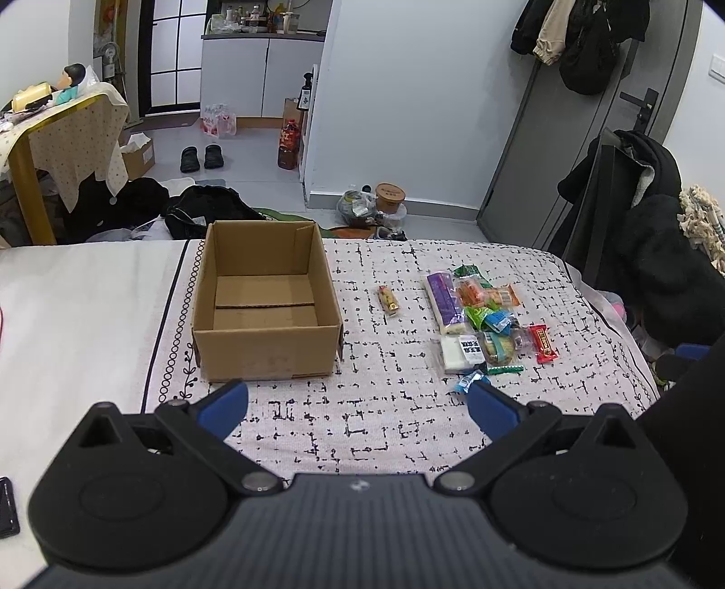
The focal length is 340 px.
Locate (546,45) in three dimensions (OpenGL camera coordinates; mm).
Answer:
(711, 979, -848)

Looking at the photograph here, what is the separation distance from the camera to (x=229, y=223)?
0.445 metres

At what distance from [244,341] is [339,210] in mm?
1227

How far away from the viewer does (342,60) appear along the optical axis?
111.1 cm

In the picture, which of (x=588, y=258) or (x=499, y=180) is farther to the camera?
(x=499, y=180)

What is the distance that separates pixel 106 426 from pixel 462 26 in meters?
1.583

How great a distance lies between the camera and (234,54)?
1.792m

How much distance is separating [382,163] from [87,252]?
131.3 centimetres

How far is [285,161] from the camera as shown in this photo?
175.3 centimetres

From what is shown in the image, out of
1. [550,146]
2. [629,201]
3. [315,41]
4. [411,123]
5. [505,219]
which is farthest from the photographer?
[315,41]

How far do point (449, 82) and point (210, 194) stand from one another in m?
1.100

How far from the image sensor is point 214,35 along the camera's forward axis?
163.7cm

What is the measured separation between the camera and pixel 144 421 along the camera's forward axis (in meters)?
0.078

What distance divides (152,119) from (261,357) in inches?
121.54

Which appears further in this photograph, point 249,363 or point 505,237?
point 505,237

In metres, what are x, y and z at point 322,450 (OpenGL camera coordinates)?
(-0.041, -0.161, -0.343)

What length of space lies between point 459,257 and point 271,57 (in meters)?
2.232

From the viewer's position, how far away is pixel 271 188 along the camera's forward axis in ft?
5.325

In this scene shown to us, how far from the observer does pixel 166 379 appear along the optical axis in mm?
358

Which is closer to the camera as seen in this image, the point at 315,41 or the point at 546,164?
the point at 546,164

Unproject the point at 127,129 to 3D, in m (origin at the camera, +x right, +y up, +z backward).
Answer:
(-1.968, 1.463, -2.072)

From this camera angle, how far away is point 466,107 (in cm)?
130.6

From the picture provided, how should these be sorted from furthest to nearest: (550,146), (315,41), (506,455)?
(315,41) → (550,146) → (506,455)
